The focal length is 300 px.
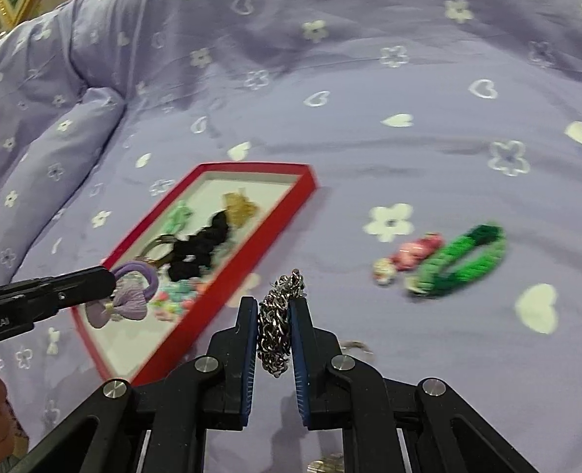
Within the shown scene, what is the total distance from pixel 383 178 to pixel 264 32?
365 mm

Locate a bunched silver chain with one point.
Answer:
(276,323)

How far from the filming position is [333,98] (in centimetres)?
40.3

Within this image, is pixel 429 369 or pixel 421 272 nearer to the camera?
pixel 429 369

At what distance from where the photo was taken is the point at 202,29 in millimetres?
471

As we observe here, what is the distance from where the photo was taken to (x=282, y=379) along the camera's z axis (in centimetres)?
19.0

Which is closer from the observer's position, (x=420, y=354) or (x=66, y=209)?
(x=420, y=354)

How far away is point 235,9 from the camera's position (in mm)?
428

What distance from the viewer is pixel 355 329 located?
0.202 metres

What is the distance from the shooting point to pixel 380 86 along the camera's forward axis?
1.237 feet

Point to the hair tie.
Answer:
(129, 296)

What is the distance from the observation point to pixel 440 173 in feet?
0.860

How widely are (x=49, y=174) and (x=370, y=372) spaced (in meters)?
0.800

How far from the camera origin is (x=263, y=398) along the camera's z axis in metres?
0.184

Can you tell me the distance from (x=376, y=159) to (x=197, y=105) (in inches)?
16.22

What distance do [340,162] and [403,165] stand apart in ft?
0.245

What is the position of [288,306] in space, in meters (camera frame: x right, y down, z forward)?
(-0.001, 0.029, 0.123)

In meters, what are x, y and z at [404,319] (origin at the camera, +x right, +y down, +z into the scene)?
(0.079, 0.058, 0.193)

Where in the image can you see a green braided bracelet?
[460, 259]

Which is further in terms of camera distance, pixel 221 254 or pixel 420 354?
pixel 221 254
